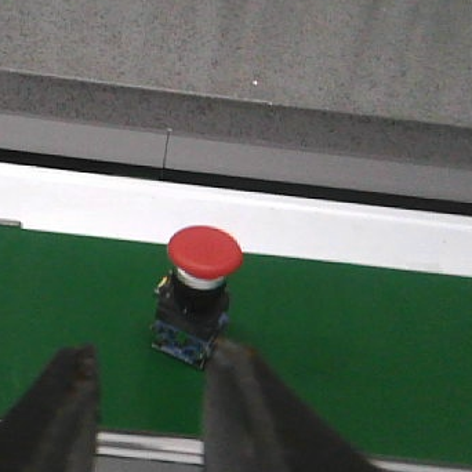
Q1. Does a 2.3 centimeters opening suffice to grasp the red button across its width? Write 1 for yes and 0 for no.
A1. 0

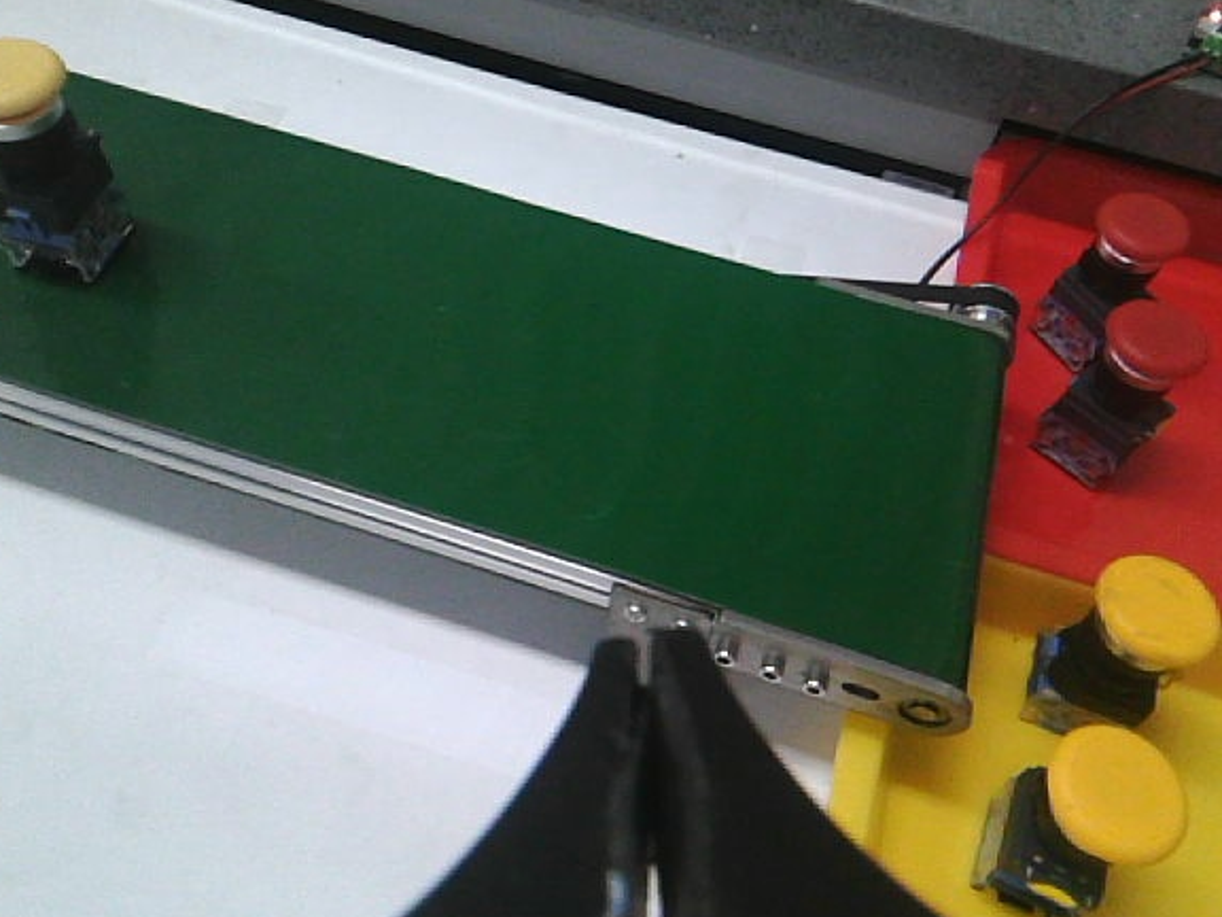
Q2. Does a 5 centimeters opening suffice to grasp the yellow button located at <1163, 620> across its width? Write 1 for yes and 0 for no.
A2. 1

